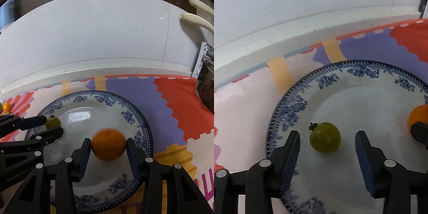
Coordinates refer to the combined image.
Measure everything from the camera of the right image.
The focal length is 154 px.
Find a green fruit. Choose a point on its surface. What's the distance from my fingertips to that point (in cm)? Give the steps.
Where the fingertips would meet: at (327, 135), depth ≈ 13.1 cm
Green fruit: at (325, 137), depth ≈ 12.6 cm
Ahead = object depth - fingertip depth = 12.6 - 13.1 = -0.5 cm
Right of the fingertips ≈ -0.1 cm
Down from the fingertips ≈ 0.0 cm
Distance = √(ahead² + right² + down²) = √((-0.5)² + (-0.1)² + 0.0²) = 0.5 cm
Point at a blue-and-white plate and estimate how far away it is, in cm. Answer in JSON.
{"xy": [354, 86], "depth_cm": 18.5}
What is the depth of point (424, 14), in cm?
29.9
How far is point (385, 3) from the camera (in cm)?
25.6
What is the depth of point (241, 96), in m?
0.173
